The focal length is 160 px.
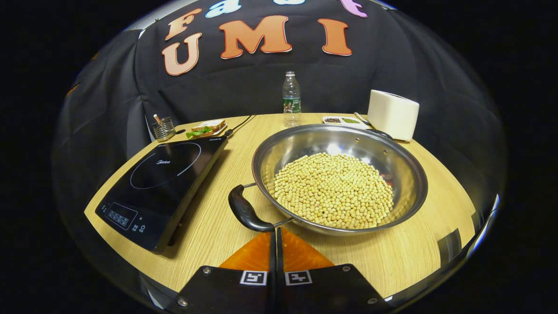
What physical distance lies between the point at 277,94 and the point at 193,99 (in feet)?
1.52

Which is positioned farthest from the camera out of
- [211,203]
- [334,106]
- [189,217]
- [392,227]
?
[334,106]

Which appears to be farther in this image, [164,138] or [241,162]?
[164,138]

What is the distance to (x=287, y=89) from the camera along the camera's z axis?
447 mm

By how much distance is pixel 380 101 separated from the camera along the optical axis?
38.2cm

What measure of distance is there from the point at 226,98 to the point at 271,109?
24.5cm

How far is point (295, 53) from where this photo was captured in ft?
1.84

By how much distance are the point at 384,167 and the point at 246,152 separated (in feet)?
1.07

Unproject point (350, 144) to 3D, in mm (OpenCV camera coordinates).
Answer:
(157, -33, 312)

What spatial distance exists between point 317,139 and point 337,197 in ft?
0.51

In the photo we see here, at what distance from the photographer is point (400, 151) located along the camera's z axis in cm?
22.6

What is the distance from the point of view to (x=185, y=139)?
0.49 meters

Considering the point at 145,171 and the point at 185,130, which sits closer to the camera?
the point at 145,171

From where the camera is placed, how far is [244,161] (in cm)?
34.8

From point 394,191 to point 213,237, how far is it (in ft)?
0.97

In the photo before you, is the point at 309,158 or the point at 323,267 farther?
the point at 309,158

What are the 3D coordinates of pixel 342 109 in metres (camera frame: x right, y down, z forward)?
(0.327, -0.283, 0.708)

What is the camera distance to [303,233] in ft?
0.58

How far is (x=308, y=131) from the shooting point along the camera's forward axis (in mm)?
319

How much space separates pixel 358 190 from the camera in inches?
8.86

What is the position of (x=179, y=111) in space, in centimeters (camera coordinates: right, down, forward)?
(-58.6, -31.7, 73.6)

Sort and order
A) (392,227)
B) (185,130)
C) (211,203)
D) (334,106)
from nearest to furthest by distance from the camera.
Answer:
(392,227) < (211,203) < (185,130) < (334,106)

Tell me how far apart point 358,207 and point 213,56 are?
874 millimetres
